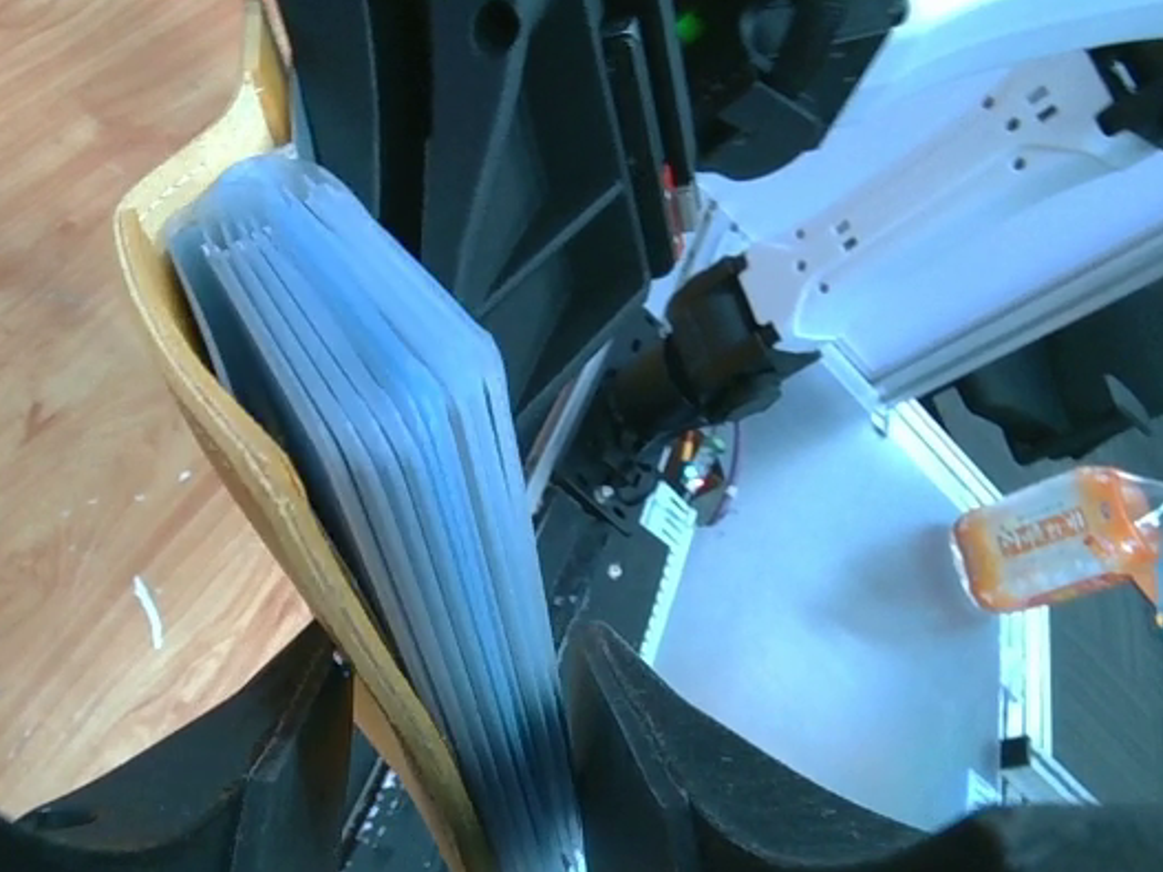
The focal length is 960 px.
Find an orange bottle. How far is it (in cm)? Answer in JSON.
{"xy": [1064, 539], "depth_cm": 81.5}
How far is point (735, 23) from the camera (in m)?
0.26
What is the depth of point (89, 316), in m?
0.46
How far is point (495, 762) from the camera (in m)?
0.12
